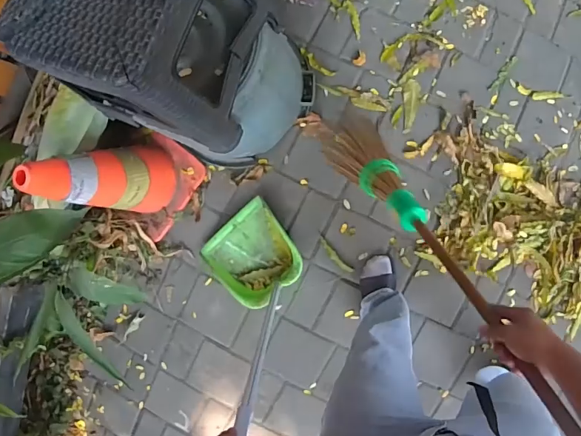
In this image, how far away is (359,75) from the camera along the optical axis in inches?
54.72

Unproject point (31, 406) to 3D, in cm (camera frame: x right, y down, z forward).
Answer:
(-109.0, 80.6, 156.8)

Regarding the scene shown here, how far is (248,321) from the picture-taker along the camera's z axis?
58.99 inches

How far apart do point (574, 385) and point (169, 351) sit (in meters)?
1.379

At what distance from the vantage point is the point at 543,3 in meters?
1.284

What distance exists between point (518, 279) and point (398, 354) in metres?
0.687

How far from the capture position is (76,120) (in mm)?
1051

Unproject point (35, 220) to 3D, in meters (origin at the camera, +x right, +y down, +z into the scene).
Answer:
(-0.510, 0.013, 0.806)

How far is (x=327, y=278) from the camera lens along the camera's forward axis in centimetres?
145.4

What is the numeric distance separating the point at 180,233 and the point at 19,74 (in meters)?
0.742

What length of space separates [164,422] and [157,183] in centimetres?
90.6

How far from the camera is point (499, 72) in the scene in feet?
4.374

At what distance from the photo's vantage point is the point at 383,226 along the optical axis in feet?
4.802

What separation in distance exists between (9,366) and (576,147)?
198.4cm

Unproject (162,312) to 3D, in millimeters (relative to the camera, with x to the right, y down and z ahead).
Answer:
(-454, 339, 1550)

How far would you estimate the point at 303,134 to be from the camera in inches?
55.83

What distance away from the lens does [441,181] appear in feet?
4.506

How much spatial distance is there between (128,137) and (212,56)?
621 mm
